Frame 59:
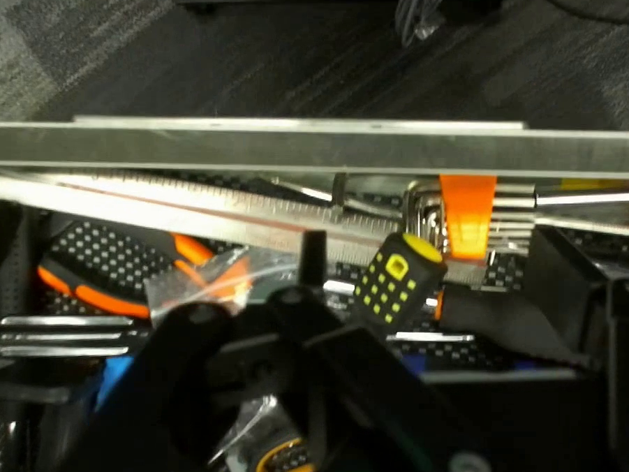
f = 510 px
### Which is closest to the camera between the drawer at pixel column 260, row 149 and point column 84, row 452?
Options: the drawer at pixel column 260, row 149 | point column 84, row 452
point column 84, row 452

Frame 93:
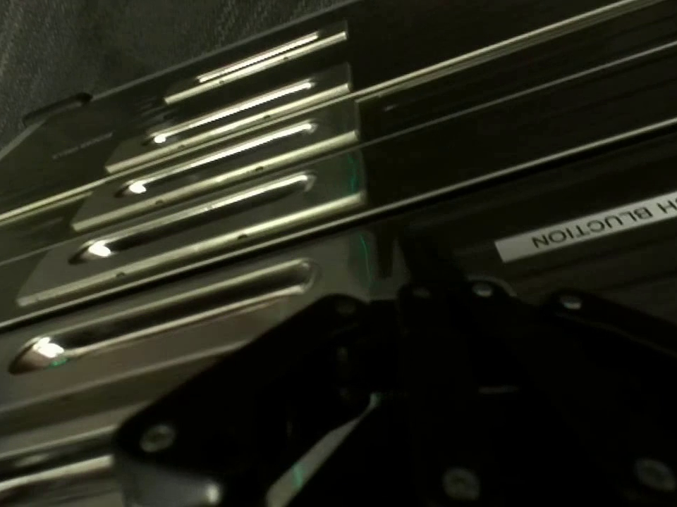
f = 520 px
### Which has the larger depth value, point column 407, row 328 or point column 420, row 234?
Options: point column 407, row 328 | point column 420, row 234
point column 420, row 234

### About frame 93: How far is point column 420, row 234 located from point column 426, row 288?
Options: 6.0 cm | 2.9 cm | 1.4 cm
6.0 cm

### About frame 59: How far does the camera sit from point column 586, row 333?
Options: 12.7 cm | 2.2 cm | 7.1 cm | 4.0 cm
12.7 cm

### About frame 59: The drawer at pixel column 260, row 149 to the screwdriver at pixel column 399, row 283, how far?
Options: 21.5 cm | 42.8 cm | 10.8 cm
10.8 cm

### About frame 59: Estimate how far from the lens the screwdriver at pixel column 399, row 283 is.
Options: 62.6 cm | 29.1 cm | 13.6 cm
29.1 cm

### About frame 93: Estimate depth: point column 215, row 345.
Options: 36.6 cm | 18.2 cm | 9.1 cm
18.2 cm

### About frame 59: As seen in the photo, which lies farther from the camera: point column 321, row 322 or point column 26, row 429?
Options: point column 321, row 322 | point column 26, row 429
point column 26, row 429

